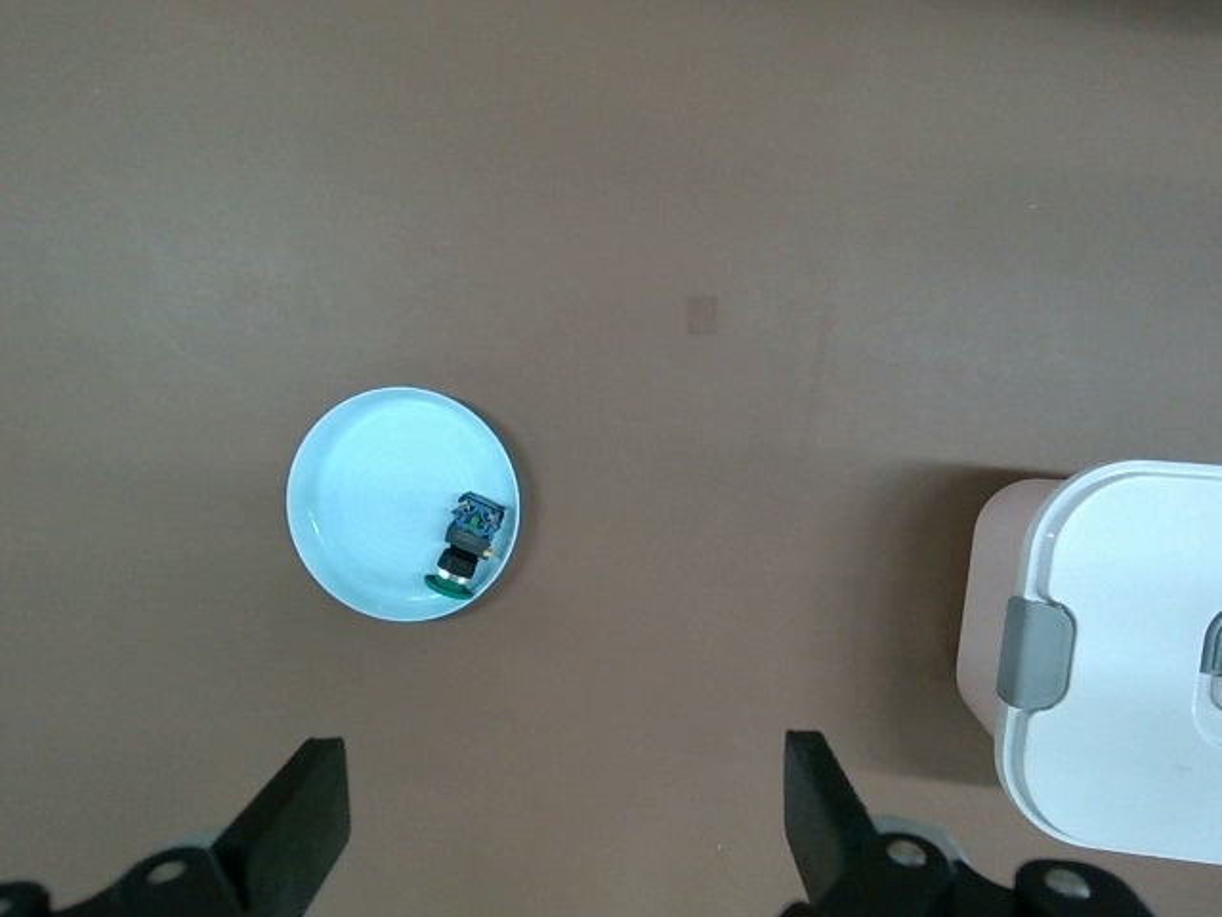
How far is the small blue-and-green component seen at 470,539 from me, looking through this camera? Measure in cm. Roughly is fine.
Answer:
Roughly 57 cm.
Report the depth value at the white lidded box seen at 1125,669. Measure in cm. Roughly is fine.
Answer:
Roughly 44 cm.
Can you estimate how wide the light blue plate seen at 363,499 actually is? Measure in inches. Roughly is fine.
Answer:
Roughly 7 in.
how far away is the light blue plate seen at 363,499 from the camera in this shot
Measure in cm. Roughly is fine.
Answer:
Roughly 60 cm.
